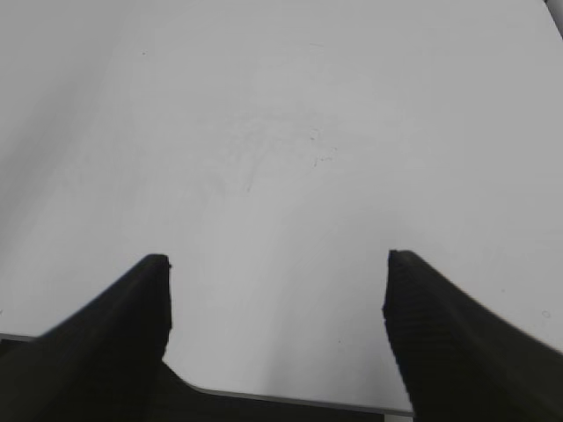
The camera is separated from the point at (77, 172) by 0.441 m.
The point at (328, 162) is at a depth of 0.442 m.
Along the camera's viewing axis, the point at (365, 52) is 0.551 m out.
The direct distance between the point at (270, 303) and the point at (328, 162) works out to 0.163 m.
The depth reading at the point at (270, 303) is 0.350 m.
